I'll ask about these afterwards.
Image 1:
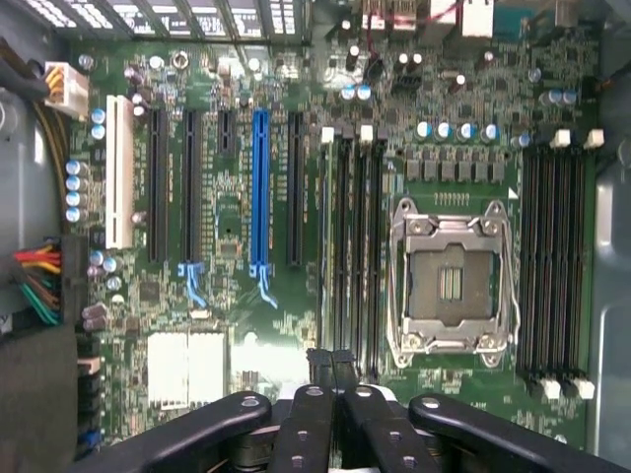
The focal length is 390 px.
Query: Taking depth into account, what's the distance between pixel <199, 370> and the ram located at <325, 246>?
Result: 10.4 centimetres
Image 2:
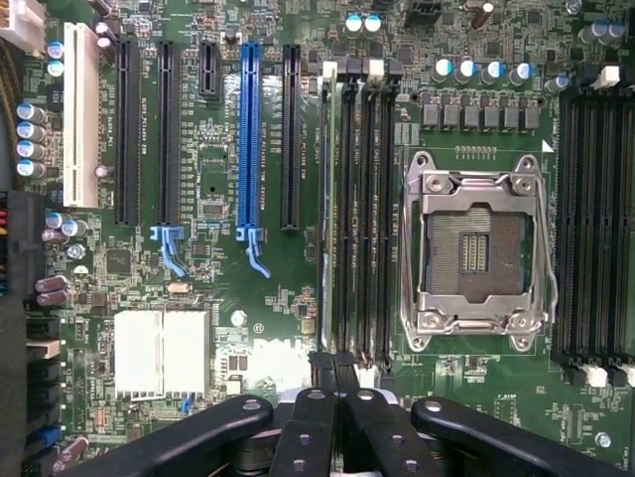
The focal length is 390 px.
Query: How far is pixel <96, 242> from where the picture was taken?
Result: 19.9 centimetres
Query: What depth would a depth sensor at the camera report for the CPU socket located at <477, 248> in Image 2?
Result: 20.2 centimetres
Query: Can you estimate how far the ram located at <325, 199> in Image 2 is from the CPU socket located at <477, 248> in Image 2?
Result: 8.3 centimetres
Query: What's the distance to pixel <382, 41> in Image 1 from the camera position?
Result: 23.4 centimetres
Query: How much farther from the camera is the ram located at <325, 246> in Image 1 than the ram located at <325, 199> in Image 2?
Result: 3.5 centimetres
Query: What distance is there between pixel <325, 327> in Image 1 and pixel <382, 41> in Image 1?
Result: 17.7 centimetres
